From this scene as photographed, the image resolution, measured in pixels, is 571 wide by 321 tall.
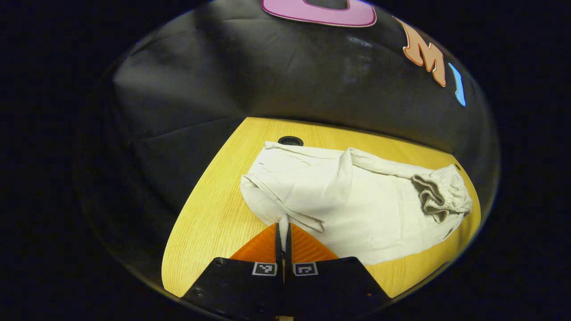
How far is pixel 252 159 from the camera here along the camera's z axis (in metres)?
0.281

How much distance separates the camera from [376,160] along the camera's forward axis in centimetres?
26.9

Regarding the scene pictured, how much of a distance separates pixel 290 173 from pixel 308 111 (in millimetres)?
258

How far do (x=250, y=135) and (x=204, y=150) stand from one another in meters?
0.200

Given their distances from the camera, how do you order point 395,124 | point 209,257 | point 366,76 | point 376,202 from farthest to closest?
point 395,124 → point 366,76 → point 376,202 → point 209,257

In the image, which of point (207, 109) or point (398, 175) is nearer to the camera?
point (398, 175)

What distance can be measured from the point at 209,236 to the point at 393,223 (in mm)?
274

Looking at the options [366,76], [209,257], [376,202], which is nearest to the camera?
[209,257]

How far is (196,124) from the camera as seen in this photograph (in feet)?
1.196

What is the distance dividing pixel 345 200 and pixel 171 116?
0.508 meters

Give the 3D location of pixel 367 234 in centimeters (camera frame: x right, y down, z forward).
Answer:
(11.5, 11.4, 15.1)

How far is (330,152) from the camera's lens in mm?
302

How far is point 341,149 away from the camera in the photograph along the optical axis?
33.5 centimetres

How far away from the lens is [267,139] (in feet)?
1.121

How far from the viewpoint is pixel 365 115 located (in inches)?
14.60

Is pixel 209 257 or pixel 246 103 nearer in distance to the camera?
pixel 209 257

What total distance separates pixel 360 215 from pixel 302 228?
0.092m

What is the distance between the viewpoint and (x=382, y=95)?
0.985 feet

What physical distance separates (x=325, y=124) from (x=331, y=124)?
0.019 metres

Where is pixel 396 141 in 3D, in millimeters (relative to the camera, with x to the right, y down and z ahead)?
(413, -93, 405)

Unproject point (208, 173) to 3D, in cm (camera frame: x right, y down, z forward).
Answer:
(-14.2, 2.1, 23.9)

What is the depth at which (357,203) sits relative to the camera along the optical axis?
19.7cm

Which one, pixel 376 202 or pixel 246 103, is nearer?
pixel 376 202
